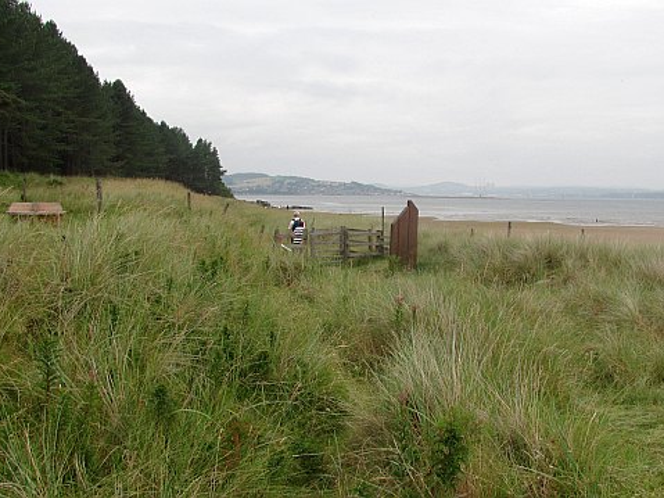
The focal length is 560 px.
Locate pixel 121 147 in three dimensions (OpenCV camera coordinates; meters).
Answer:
(-19.70, -9.47, 53.42)

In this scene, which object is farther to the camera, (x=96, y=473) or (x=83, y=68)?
(x=83, y=68)

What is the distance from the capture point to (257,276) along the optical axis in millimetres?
6215

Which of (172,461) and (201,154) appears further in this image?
(201,154)

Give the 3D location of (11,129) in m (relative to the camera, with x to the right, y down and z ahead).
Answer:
(-19.32, -7.20, 34.73)

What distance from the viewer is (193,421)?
279 cm

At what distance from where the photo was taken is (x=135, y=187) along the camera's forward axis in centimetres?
2042

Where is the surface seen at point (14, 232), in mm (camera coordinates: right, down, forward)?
(-2484, -130, 4505)

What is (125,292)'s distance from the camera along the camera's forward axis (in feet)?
13.4

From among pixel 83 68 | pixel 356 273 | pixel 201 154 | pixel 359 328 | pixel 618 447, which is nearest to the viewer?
pixel 618 447

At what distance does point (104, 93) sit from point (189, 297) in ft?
164

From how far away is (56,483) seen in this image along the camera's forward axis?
7.24 ft

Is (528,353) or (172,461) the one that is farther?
(528,353)

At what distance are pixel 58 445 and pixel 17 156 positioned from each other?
41203mm

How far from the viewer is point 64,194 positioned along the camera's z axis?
664 inches

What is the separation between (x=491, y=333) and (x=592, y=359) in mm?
1180

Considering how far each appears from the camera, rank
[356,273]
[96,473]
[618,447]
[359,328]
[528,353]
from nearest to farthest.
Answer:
1. [96,473]
2. [618,447]
3. [528,353]
4. [359,328]
5. [356,273]

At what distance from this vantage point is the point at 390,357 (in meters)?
4.58

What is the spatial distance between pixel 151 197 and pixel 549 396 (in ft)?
43.7

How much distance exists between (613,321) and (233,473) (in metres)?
5.63

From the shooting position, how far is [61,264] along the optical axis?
13.5 feet

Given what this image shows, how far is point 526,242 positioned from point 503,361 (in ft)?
27.5

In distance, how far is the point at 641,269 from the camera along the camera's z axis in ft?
32.3
